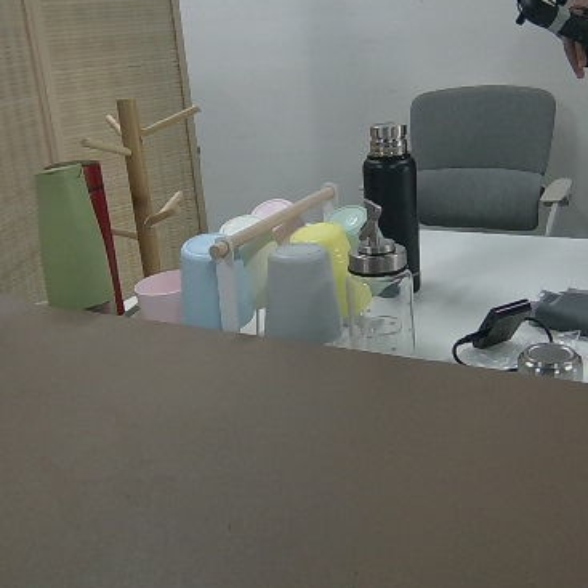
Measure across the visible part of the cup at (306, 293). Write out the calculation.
Real size: about 6.1 cm
Edge pixels: (268, 293), (335, 293)
Apparent size = 335 - 268 = 67 px
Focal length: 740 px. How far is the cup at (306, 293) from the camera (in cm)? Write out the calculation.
Distance = focal length * real size / apparent size = 740 * 6.1 / 67 = 67.4 cm
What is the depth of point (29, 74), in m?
1.592
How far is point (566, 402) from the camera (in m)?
0.499
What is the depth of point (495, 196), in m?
2.220
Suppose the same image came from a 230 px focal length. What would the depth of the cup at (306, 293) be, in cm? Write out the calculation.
Distance = focal length * real size / apparent size = 230 * 6.1 / 67 = 20.9 cm
